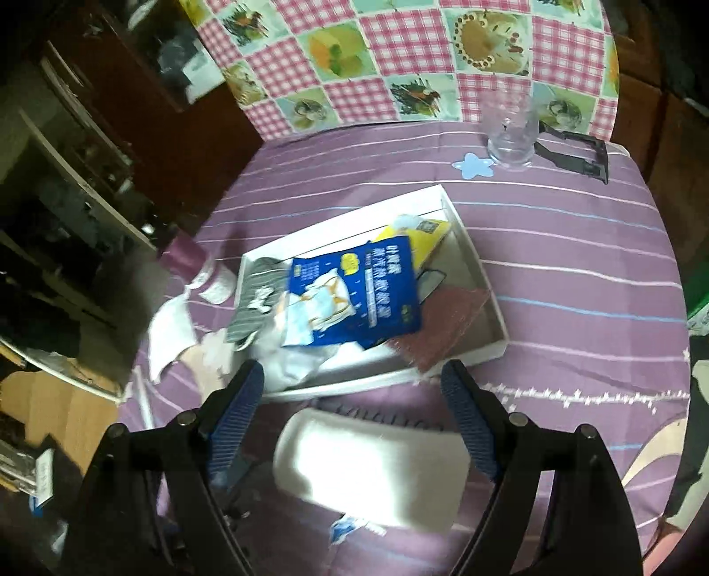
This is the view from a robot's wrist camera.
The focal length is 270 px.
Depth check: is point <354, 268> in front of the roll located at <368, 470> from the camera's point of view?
No
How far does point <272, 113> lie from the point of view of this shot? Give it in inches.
19.5in
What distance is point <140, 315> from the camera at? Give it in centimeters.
166.7cm
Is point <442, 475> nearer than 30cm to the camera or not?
Yes
